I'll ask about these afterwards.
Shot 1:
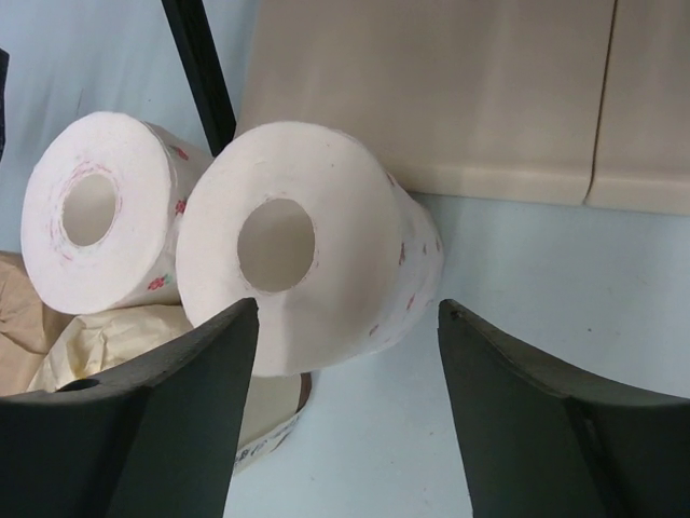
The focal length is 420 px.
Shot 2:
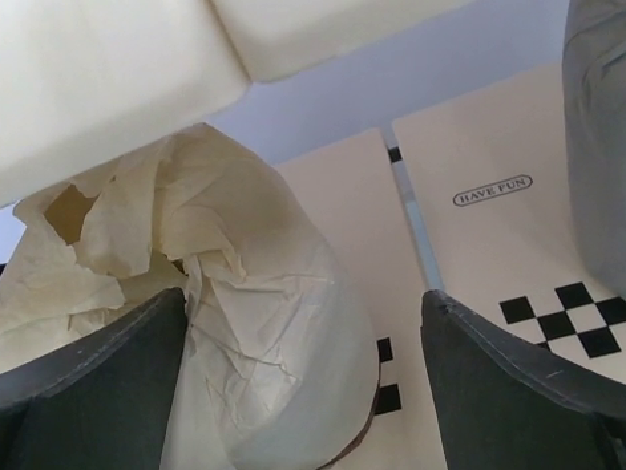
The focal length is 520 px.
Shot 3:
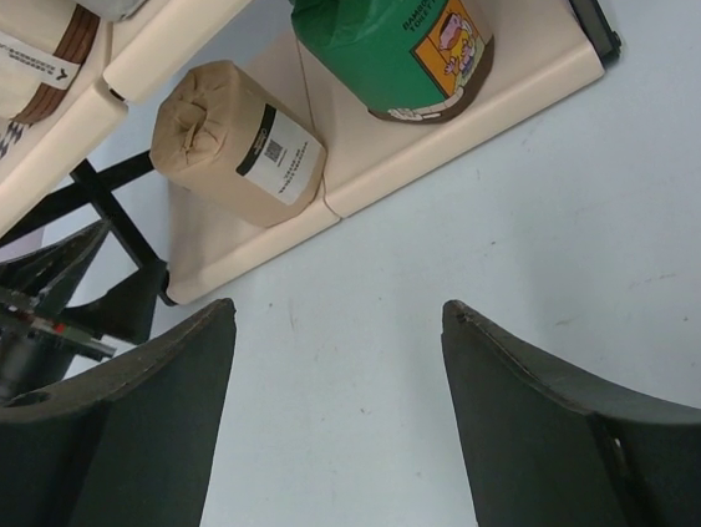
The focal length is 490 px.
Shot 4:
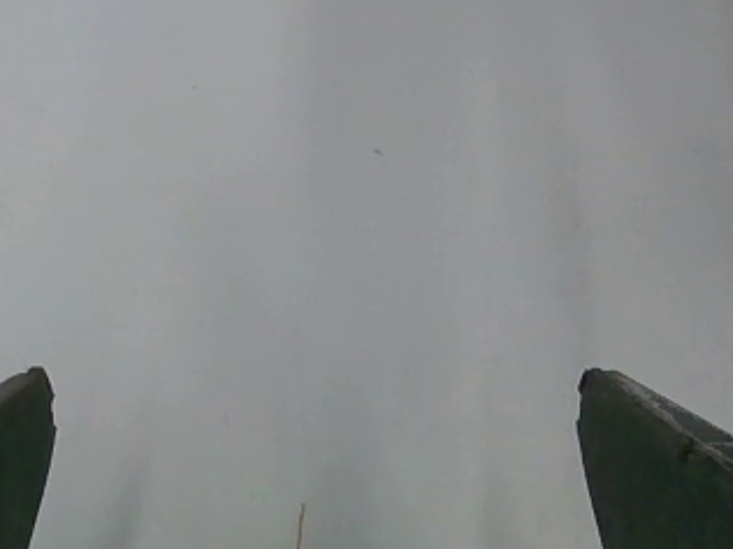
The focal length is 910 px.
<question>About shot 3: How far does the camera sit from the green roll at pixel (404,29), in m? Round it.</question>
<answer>0.29 m</answer>
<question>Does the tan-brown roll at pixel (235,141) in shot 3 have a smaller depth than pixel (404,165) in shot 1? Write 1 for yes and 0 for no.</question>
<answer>0</answer>
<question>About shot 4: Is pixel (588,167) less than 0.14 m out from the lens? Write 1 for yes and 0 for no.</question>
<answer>0</answer>
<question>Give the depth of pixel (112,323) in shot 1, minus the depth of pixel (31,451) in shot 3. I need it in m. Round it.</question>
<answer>0.15 m</answer>
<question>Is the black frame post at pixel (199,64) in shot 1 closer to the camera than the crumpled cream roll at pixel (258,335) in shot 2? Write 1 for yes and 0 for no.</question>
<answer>0</answer>
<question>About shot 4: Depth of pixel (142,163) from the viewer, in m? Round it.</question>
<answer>0.31 m</answer>
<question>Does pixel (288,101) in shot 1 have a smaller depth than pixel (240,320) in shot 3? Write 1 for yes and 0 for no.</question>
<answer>1</answer>
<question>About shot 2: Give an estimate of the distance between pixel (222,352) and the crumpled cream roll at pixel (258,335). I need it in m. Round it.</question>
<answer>0.01 m</answer>
